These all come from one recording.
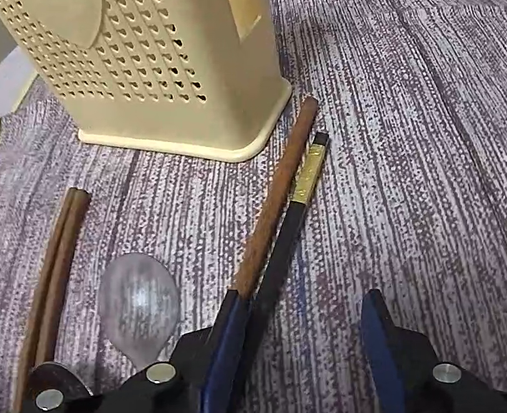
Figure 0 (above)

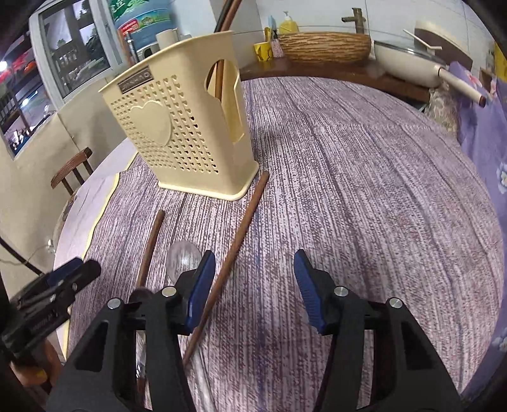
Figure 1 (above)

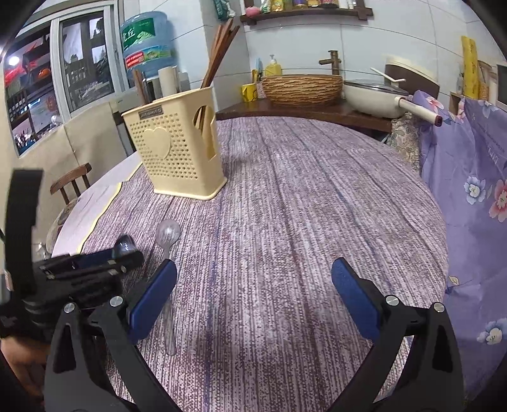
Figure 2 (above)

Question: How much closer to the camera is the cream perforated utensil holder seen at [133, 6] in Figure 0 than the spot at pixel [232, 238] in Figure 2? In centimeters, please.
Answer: 9 cm

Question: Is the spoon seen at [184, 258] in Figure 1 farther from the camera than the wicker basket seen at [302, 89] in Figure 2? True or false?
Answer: false

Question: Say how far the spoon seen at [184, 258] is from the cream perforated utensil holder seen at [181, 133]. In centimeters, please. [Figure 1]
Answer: 10 cm

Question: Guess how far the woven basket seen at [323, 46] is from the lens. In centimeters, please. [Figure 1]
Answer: 45 cm

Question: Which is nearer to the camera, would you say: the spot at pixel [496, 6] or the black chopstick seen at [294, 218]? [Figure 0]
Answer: the black chopstick seen at [294, 218]

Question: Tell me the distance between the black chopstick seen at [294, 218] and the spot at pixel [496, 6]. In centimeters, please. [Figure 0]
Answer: 23 cm

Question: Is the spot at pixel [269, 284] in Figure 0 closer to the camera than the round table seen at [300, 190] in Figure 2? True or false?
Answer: true

